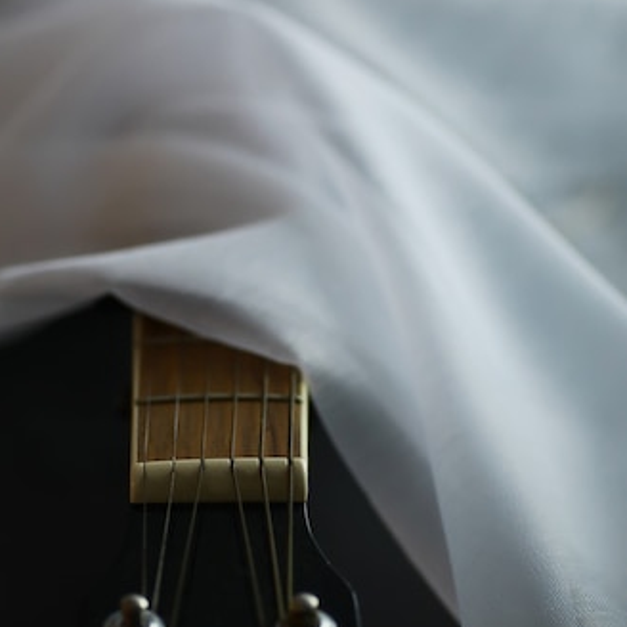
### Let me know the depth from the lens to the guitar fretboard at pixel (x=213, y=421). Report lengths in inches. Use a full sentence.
The estimated depth of the guitar fretboard at pixel (x=213, y=421) from the camera is 24.6 in.

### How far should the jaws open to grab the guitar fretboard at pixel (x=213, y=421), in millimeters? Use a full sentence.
The physical width of the guitar fretboard at pixel (x=213, y=421) comes out to 47 mm.

